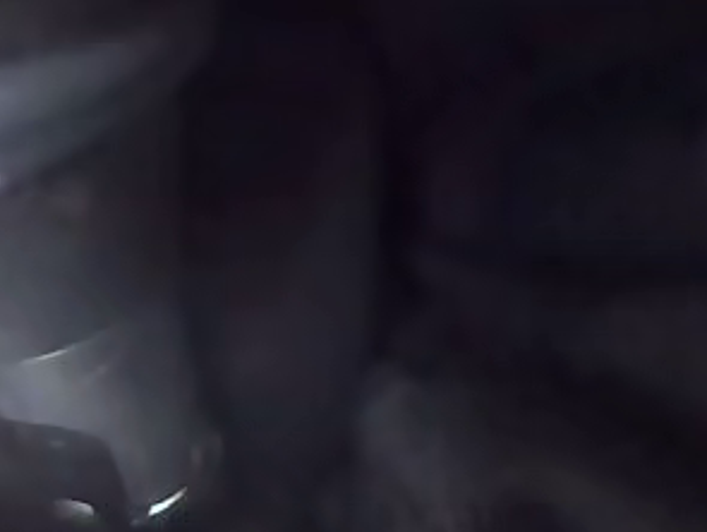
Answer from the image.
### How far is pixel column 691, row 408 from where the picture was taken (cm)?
Roughly 9.8 cm.

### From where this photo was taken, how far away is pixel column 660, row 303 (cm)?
Somewhere near 10.0 cm.

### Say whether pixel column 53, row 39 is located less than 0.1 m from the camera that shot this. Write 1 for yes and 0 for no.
1

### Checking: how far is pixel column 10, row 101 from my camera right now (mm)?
The camera is 63 mm from pixel column 10, row 101.

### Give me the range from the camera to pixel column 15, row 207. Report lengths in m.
0.068 m from the camera.

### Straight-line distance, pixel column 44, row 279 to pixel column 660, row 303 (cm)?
I get 7.5 cm.

